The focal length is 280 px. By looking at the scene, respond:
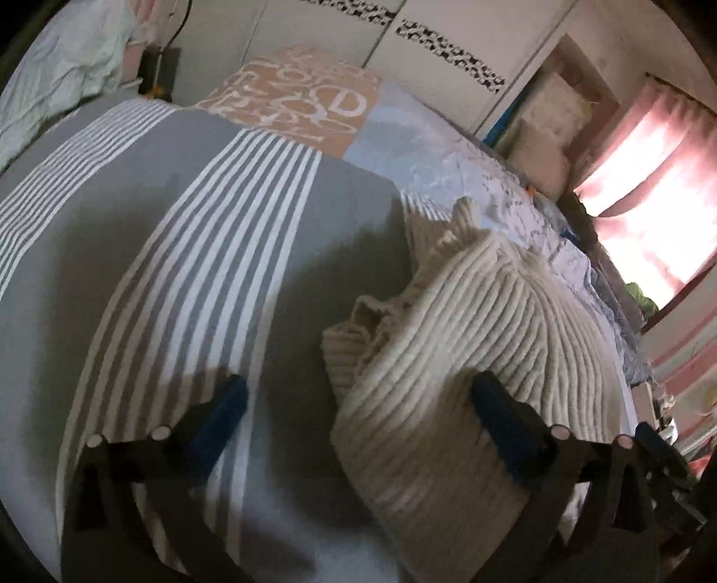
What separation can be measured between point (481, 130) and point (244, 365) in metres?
2.440

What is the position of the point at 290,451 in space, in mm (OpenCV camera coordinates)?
(-30, 68, 103)

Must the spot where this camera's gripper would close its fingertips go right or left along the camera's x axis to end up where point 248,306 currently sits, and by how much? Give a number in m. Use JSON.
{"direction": "left", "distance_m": 0.057}

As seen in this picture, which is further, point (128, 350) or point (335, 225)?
point (335, 225)

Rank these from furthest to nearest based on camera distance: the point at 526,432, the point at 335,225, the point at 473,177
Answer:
the point at 473,177 > the point at 335,225 > the point at 526,432

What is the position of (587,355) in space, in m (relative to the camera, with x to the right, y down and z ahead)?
(0.132, 0.035, 0.116)

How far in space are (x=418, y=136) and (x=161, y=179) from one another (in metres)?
0.956

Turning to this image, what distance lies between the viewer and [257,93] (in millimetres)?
733

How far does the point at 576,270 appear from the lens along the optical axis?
1084 mm

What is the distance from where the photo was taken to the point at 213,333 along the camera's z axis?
117 mm

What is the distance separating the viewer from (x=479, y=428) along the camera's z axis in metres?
0.096

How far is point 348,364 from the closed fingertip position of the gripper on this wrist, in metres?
0.008

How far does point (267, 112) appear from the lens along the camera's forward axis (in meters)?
0.693

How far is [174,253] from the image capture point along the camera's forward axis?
12.7 centimetres

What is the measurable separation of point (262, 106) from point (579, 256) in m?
1.585

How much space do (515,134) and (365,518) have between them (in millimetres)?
2659

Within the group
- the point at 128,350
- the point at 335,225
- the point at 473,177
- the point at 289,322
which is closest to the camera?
the point at 128,350

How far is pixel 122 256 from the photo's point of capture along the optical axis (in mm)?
109

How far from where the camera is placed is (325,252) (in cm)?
18.1

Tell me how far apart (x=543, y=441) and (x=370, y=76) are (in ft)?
5.621

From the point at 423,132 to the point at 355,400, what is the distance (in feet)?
3.539

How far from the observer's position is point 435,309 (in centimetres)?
12.0

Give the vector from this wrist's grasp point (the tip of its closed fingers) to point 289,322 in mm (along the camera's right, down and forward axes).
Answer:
(-36, -20, 10)

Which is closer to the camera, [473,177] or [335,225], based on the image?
[335,225]

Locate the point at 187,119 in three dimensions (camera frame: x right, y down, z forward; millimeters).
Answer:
(-178, -182, 201)

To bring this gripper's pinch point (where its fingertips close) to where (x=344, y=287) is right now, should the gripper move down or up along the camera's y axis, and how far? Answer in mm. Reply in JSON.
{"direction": "up", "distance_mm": 39}

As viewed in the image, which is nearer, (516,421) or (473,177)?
(516,421)
